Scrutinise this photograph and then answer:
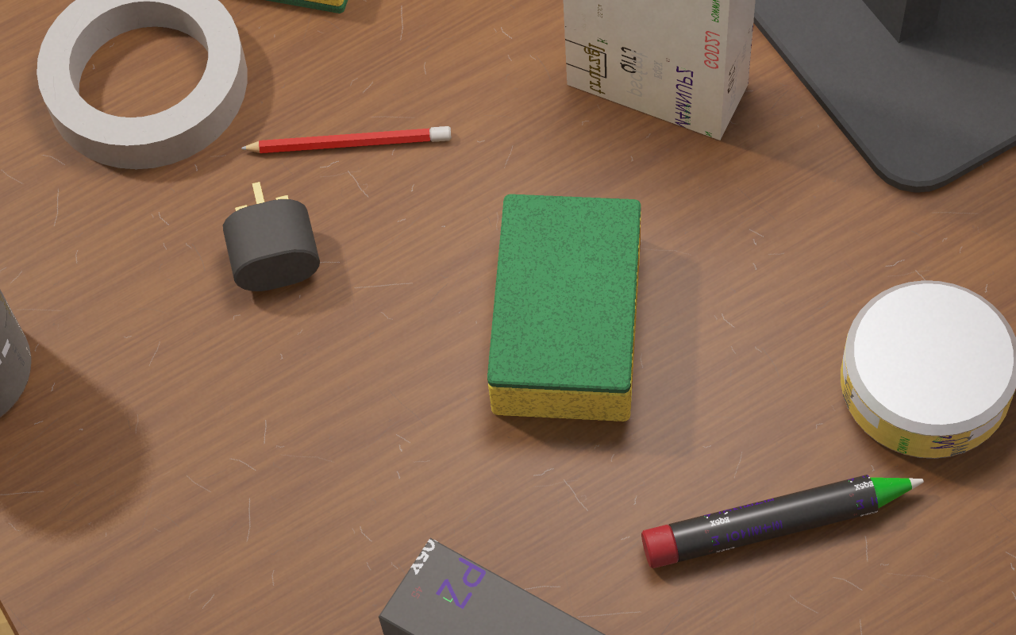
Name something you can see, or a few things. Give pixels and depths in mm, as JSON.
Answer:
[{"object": "pencil", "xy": [351, 140], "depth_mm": 1172}, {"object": "can", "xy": [929, 369], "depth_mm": 1062}]

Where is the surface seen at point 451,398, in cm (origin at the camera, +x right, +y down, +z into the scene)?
(-2.9, 4.1, 110.6)

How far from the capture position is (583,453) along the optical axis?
108.8cm

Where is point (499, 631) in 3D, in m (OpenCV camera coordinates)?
(-0.004, 0.145, 1.006)

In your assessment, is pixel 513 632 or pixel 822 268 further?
pixel 822 268

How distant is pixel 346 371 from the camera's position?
1116mm

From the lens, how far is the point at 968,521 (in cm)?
106.1

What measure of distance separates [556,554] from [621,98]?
26.2cm

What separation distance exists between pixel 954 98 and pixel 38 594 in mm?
539

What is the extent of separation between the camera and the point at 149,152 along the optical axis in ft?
3.822

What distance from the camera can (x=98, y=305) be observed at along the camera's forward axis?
1.141 meters

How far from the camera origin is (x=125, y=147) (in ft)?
3.805

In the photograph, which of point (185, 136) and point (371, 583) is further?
point (185, 136)

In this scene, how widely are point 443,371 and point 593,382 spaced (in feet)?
0.296

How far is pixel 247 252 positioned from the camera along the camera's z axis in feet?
3.652

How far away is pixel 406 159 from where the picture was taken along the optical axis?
3.850ft

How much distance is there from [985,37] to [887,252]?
140 mm

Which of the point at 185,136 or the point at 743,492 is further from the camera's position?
the point at 185,136
